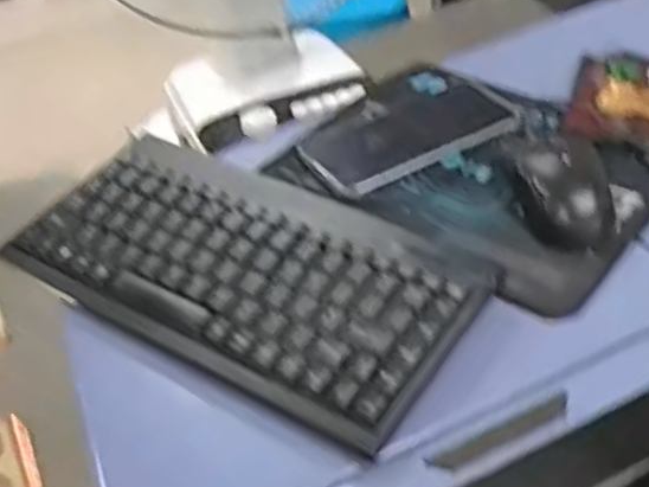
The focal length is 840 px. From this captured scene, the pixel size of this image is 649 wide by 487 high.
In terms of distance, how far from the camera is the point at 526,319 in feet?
1.59

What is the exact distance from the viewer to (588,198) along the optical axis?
0.54 metres

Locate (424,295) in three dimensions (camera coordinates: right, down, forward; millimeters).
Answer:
(57, 30, 475)

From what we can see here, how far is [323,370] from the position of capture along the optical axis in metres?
0.44

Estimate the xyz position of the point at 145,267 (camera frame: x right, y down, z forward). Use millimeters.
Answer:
(-110, 15, 517)

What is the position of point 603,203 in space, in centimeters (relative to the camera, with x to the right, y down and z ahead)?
(18.1, -2.6, 53.7)

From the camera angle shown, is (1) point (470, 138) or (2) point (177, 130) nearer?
(1) point (470, 138)

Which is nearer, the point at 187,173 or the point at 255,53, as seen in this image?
the point at 187,173

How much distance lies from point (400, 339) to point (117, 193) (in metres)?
0.23

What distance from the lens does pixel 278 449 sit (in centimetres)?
42.6

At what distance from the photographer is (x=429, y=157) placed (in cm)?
60.5

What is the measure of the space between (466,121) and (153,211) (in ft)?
0.78

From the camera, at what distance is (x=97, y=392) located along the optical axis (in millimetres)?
448

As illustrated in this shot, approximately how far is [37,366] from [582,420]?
677mm

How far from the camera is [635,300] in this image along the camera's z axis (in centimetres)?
49.1

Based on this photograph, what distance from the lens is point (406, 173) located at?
59.8 centimetres

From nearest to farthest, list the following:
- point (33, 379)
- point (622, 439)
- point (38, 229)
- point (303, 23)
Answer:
1. point (622, 439)
2. point (38, 229)
3. point (33, 379)
4. point (303, 23)

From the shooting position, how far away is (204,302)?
0.49 m

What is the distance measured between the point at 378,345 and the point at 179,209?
0.18m

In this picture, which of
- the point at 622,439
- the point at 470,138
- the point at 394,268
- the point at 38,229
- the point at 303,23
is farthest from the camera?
the point at 303,23

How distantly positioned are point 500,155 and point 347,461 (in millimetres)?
279

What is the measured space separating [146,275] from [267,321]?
0.09 m

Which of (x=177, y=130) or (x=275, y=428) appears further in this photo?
(x=177, y=130)
